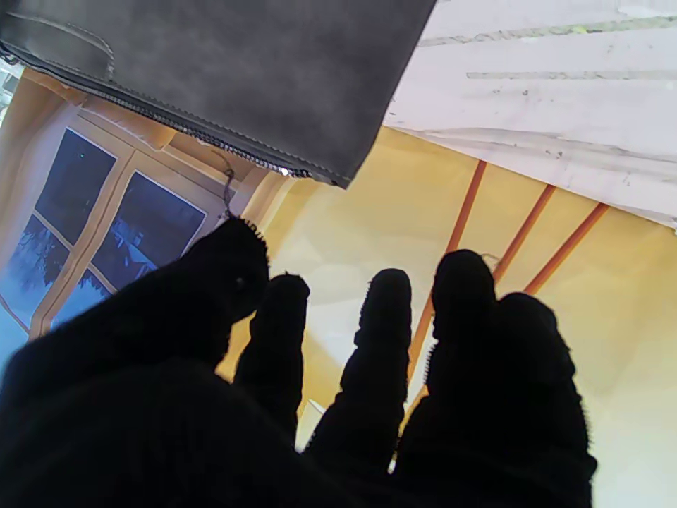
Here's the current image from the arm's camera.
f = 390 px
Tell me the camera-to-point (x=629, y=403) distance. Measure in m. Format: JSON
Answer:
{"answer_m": 0.413}
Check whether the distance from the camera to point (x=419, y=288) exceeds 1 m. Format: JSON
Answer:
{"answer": false}
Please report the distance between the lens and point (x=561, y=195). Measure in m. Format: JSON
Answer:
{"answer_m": 0.506}
